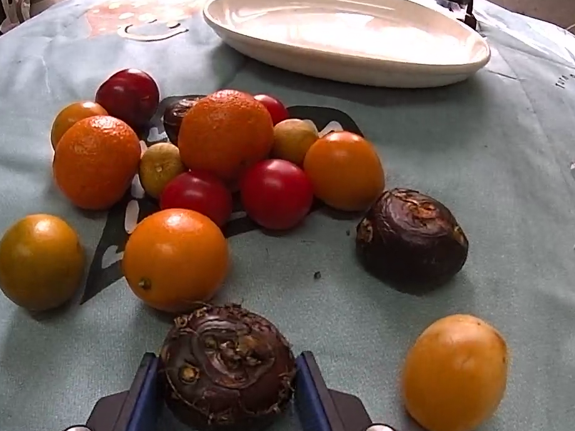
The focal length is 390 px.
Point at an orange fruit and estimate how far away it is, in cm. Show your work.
Pixel: (174, 262)
Edges: (152, 306), (199, 213)
Span in pixels = sqrt((199 - 152)^2 + (306 - 213)^2) = 104 px
Physical span: about 3.6 cm
Distance from the camera = focal length * physical span / span in pixels = 390 * 3.6 / 104 = 13.5 cm
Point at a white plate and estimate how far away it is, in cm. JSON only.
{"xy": [362, 36], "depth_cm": 29.8}
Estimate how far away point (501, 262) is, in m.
0.144
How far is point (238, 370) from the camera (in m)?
0.104
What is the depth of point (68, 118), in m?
0.189
